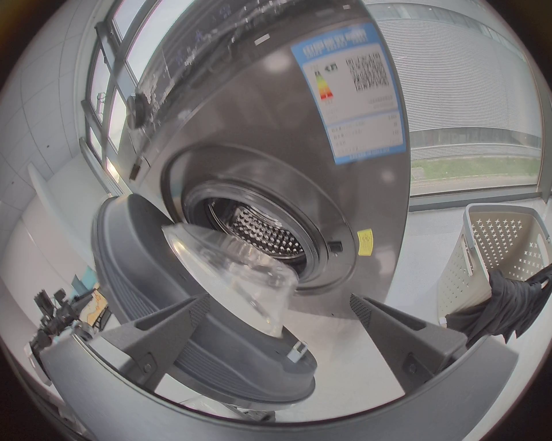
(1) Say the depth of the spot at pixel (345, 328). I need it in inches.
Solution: 17.8 inches.
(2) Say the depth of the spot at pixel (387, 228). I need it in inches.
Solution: 6.2 inches.
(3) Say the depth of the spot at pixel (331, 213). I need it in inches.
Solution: 6.9 inches.
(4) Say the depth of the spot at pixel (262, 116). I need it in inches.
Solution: 4.7 inches.
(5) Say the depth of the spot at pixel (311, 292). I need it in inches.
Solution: 14.6 inches.
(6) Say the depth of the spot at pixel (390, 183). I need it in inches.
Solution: 4.8 inches.
